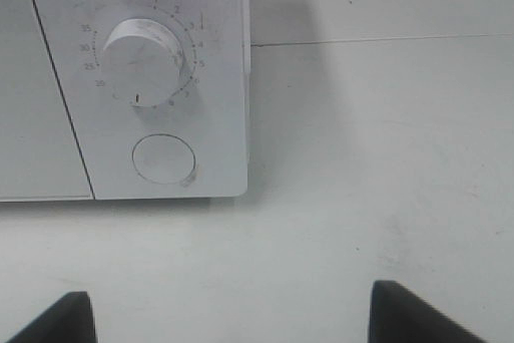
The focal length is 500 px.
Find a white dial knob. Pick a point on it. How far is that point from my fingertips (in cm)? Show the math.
Where the fingertips would meet: at (224, 320), depth ≈ 12.0 cm
White dial knob: at (141, 55), depth ≈ 22.3 cm
Forward = object depth - fingertip depth = 22.3 - 12.0 = 10.3 cm
Right of the fingertips ≈ -3.7 cm
Down from the fingertips ≈ -9.1 cm
Total distance = sqrt(forward^2 + right^2 + down^2) = sqrt(10.3^2 + (-3.7)^2 + (-9.1)^2) = 14.2 cm
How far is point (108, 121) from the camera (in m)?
0.265
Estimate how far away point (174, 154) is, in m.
0.277
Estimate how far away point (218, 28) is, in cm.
23.1
